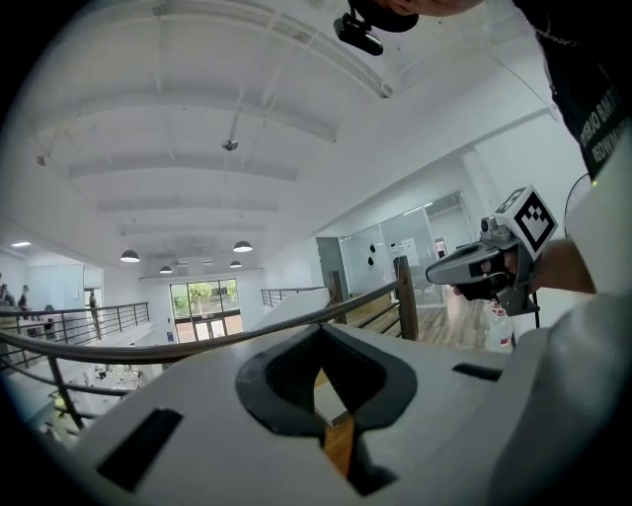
Q: Tell me how far into the scene pixel x=433, y=260 sits, measured from the camera. [cm] Roughly is fine.
A: About 306 cm
Q: which is deeper pixel x=242, y=303 or pixel x=369, y=181
A: Pixel x=242, y=303
Q: For the log: distance between pixel x=369, y=181 and pixel x=363, y=232? [cm] Roughly is fine.
A: About 276 cm
Q: Give the depth of pixel x=401, y=212 relative to the camera. [cm] Roughly is fine.
A: About 358 cm
